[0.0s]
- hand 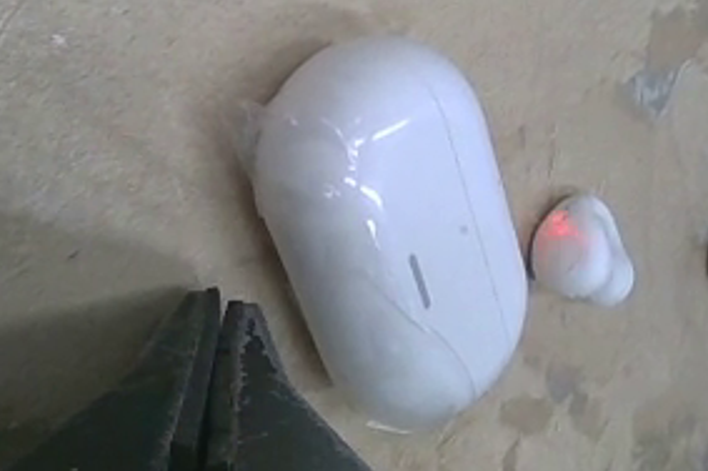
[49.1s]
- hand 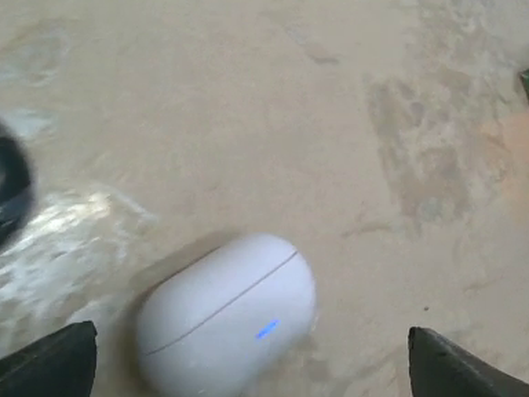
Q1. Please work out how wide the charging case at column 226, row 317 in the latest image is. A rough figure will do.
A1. 4 cm wide.

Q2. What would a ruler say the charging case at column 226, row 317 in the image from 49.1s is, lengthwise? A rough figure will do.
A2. I'd say 6 cm.

